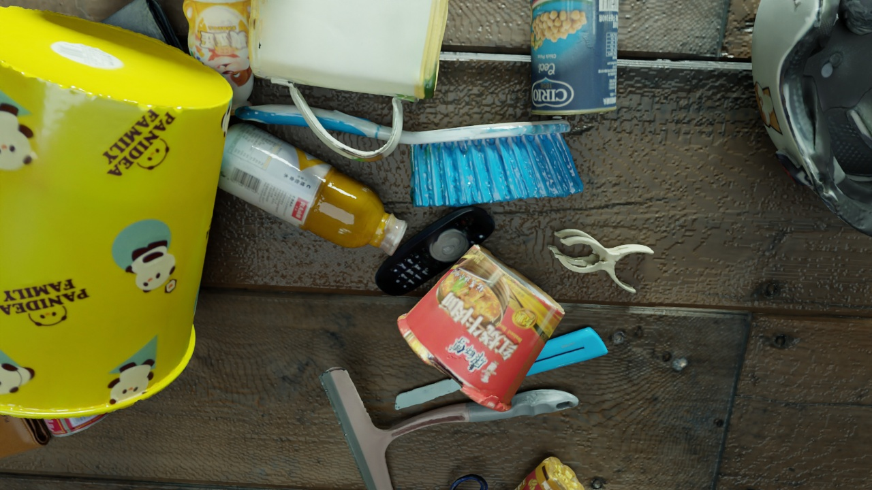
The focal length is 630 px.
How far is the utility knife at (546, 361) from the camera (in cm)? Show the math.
Edge pixels: (396, 398), (602, 338)
Real size parallel to the image plane ≈ 23.1 cm
Size in pixels = √((602 − 396)² + (398 − 338)²) = 215 px
Depth = focal length × real size / size in pixels = 630 × 23.1 / 215 = 67.7 cm
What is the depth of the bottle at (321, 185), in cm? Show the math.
Edge pixels: (224, 151), (402, 239)
Real size parallel to the image plane ≈ 19.0 cm
Size in pixels = √((402 − 224)² + (239 − 151)²) = 199 px
Depth = focal length × real size / size in pixels = 630 × 19.0 / 199 = 60.2 cm
